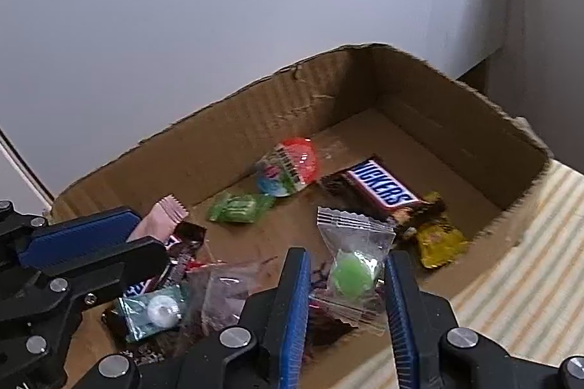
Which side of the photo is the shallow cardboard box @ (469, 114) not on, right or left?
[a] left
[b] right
[a]

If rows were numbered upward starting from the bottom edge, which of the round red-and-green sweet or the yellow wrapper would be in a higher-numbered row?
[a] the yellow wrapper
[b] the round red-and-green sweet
[b]

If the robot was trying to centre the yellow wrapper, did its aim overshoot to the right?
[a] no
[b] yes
[a]

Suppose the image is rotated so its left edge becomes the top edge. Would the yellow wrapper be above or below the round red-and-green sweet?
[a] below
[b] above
[a]

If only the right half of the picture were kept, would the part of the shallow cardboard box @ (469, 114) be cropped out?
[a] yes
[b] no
[b]

